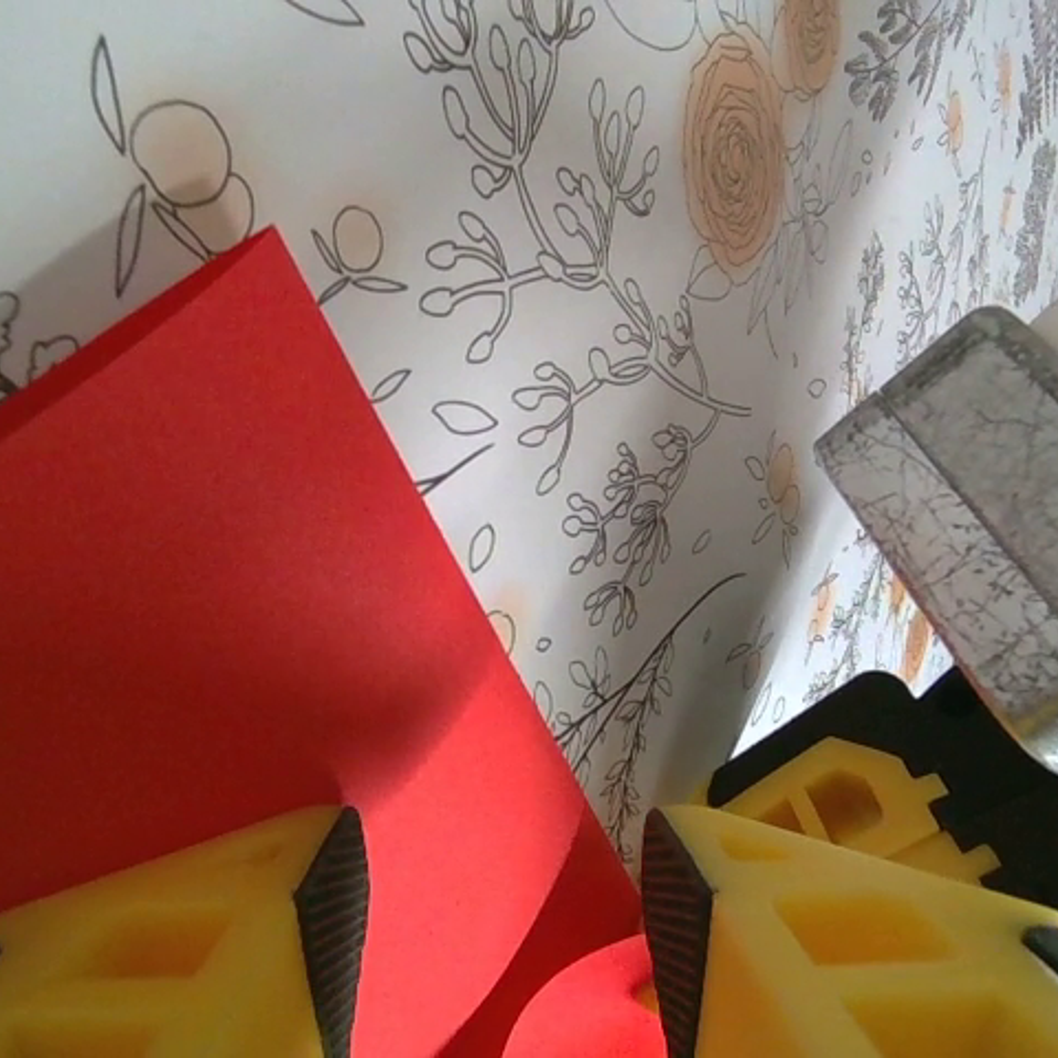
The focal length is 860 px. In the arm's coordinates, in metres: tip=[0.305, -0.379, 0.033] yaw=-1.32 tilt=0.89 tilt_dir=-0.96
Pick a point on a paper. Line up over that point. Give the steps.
Paper: pixel (109, 640)
Going straight down, the gripper lands at: (412, 802)
Gap right in the picture ≈ -0.035 m
Gap up in the picture ≈ 0.029 m
Picture right, in the arm's axes = (cos(yaw), sin(yaw)) = (cos(-1.32), sin(-1.32)) = (0.248, -0.969)
Picture up, in the arm's axes = (-sin(yaw), cos(yaw)) = (0.969, 0.248)
Move = gap right × picture right + gap up × picture up = -0.035 × (0.248, -0.969) + 0.029 × (0.969, 0.248) = (0.019, 0.041) m
New position = tip + move = (0.305, -0.379) + (0.019, 0.041) = (0.324, -0.338) m
Length of the move = √(0.019² + 0.041²) = 0.045 m
Lined up before moving (within 0.02 m)? 0.045 ≥ 0.02, so no
